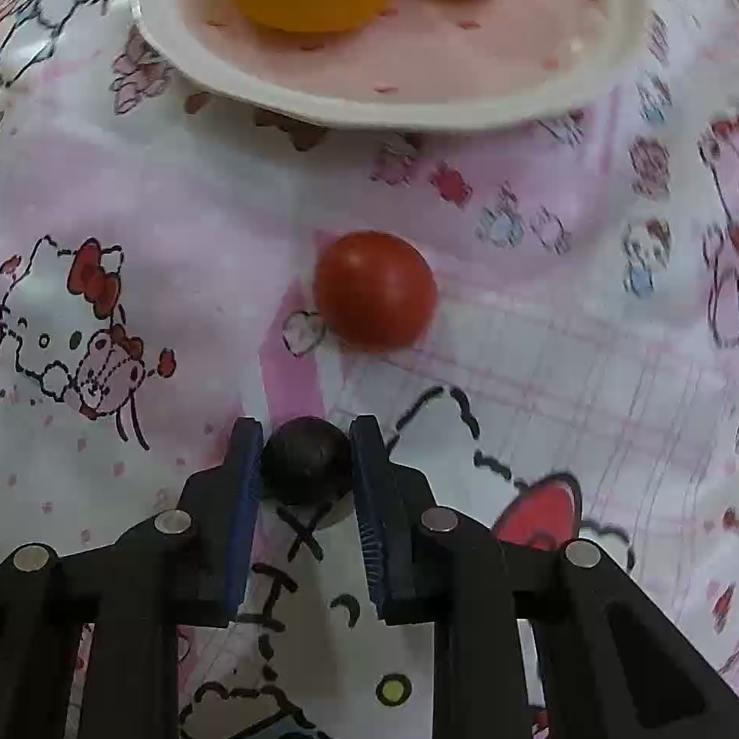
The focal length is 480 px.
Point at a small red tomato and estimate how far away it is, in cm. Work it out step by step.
Position in the image: (373, 283)
Edges: (315, 275), (434, 305)
Span in pixels = √((434 − 315)² + (305 − 275)²) = 123 px
Physical span ≈ 3.1 cm
Distance = focal length × physical span ÷ span in pixels = 480 × 3.1 ÷ 123 = 12.1 cm
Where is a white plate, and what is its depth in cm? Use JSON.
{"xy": [438, 65], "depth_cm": 14.1}
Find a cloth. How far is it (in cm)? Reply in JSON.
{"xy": [677, 353], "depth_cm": 10.5}
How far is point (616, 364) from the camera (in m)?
0.110
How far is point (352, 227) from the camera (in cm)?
13.5
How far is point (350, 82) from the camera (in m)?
0.141
